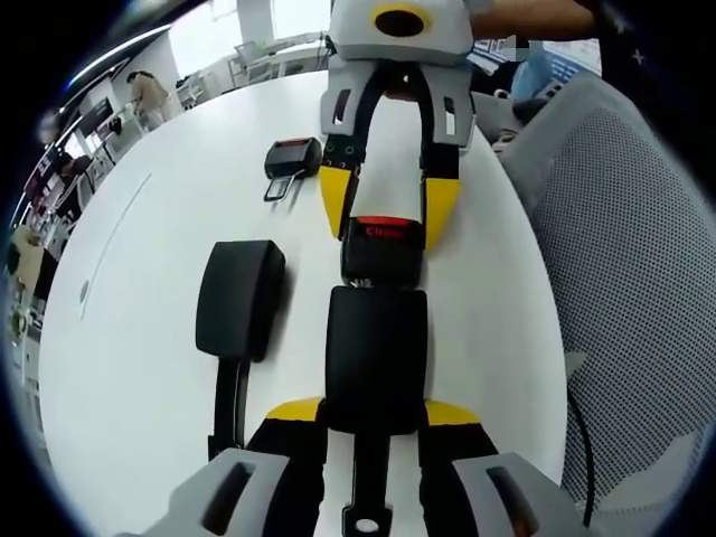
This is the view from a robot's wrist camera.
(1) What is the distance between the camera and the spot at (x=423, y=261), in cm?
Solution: 16.4 centimetres
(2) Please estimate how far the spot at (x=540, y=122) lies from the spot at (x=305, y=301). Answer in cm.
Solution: 30.2 centimetres
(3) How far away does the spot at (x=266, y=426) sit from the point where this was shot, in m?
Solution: 0.072 metres
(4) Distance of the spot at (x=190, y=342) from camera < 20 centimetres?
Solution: yes
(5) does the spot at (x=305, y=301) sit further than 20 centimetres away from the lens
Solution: no
